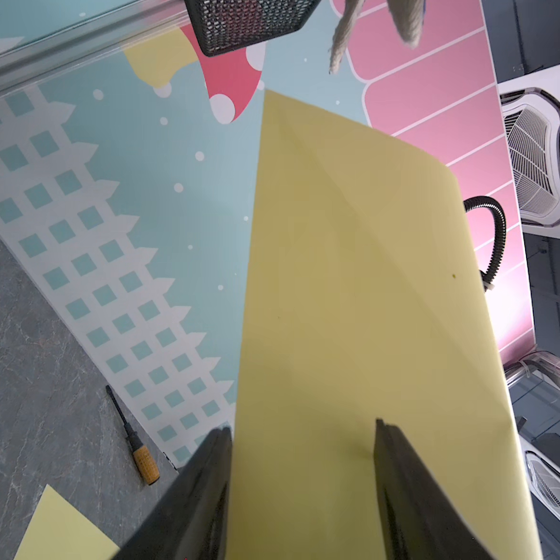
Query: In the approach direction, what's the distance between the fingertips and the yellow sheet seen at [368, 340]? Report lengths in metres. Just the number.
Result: 0.026
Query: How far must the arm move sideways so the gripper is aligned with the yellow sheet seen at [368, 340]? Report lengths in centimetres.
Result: 2.4 right
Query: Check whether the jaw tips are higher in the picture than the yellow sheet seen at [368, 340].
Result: no
